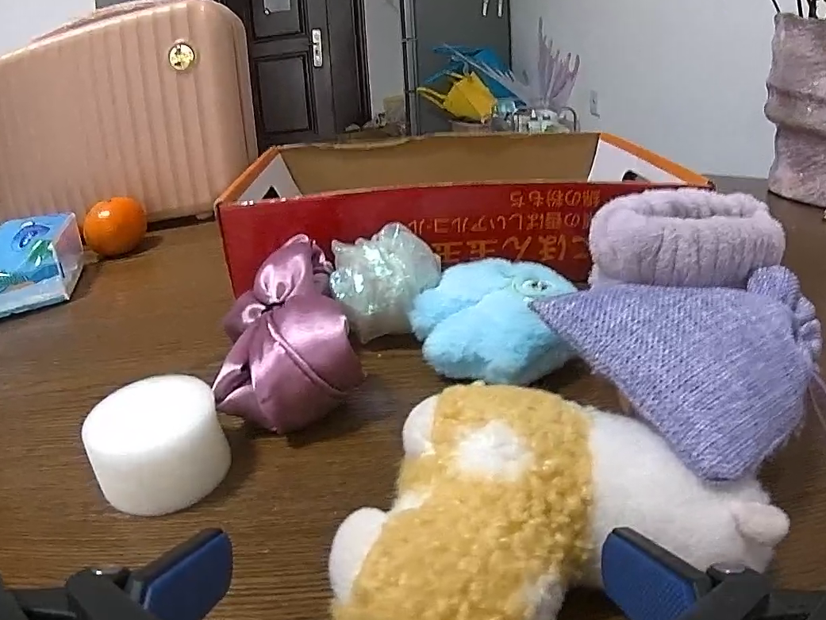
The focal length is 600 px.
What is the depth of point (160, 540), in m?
0.20
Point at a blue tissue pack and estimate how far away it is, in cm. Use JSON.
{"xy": [1, 271], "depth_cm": 37.4}
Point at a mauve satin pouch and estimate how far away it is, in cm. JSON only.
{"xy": [284, 352], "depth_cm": 23.4}
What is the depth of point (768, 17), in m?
0.81
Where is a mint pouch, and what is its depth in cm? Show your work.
Location: (383, 286)
Edges: (372, 236), (404, 333)
Size in pixels = √((404 - 372)² + (333 - 236)²) = 102 px
Physical size ≈ 5.5 cm
Distance = focal length · physical size / size in pixels = 600 · 5.5 / 102 = 32.4 cm
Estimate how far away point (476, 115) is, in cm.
245.7
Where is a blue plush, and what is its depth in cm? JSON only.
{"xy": [486, 326], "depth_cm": 26.6}
